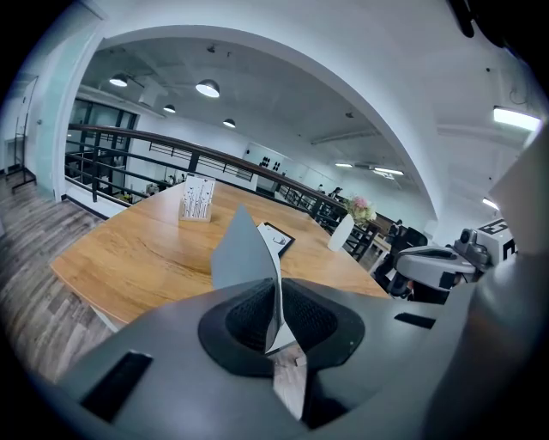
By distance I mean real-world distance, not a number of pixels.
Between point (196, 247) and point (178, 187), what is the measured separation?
434 millimetres

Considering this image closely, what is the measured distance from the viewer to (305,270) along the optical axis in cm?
39.4

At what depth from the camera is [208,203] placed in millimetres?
397

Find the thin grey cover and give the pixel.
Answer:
(243, 253)

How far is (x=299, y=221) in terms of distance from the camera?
90.3cm

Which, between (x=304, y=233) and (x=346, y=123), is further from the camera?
(x=346, y=123)

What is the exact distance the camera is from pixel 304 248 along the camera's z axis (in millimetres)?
532

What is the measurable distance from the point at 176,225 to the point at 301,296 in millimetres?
379

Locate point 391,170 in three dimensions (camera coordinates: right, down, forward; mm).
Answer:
(4275, -1708, 3635)

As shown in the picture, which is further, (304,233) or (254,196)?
(254,196)

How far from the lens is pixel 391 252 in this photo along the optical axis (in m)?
1.363

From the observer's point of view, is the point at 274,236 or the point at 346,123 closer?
the point at 274,236

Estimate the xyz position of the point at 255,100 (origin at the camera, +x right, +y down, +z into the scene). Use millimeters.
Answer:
(-674, -4009, 3510)

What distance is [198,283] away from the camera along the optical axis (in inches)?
8.16

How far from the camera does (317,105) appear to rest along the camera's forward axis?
2947mm

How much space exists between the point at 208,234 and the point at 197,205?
103 millimetres

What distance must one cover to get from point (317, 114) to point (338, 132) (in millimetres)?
1108

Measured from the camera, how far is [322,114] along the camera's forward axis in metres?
3.319
